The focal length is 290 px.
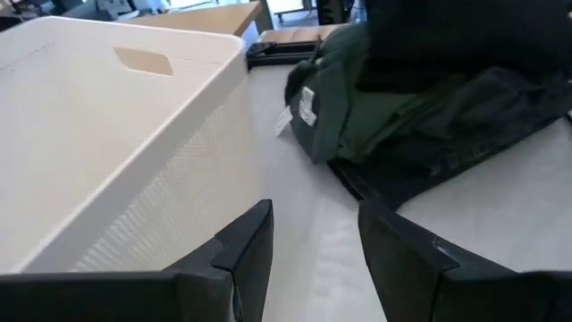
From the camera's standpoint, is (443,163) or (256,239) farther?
(443,163)

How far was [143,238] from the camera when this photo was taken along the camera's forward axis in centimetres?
19.7

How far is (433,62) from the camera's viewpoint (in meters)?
0.30

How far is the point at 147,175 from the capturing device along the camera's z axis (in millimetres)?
182

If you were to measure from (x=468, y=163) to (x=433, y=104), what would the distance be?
0.346 feet

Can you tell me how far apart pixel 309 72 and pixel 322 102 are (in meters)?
0.06

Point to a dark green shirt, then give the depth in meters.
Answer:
(403, 106), 0.317 meters

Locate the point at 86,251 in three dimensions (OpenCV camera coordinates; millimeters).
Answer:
(-110, 48, 156)

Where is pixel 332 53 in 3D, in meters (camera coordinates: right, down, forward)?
(0.052, -0.133, 0.346)

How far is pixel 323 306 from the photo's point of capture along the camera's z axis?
0.28 metres

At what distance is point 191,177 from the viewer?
0.23 meters

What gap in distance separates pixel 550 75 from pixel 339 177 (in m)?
0.25

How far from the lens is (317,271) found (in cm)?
31.1

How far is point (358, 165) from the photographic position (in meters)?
0.39

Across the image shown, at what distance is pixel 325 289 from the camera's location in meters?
0.30

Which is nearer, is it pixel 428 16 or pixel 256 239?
pixel 256 239

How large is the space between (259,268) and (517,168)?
39.7 cm

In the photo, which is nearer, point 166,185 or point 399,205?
point 166,185
